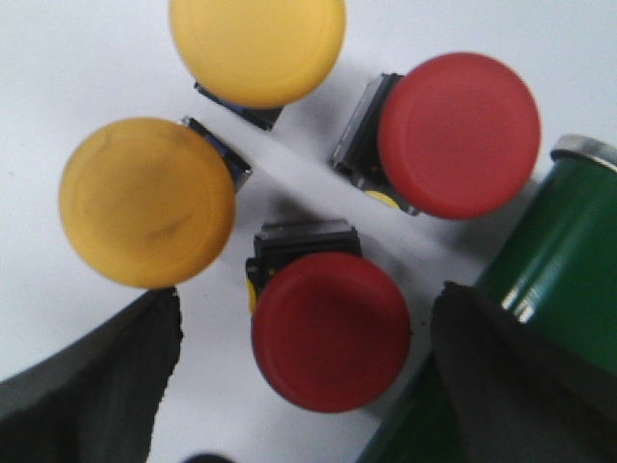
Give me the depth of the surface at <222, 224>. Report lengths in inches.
It's roughly 4.2 in from the lens.
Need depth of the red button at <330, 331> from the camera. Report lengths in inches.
It's 4.3 in away.
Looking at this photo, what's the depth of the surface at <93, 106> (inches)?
6.7 in, roughly.
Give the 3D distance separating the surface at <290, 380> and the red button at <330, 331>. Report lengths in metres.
Approximately 0.015 m.
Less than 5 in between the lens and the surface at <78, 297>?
No
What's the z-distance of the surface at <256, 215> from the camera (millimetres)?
The camera is 182 mm from the surface at <256, 215>.
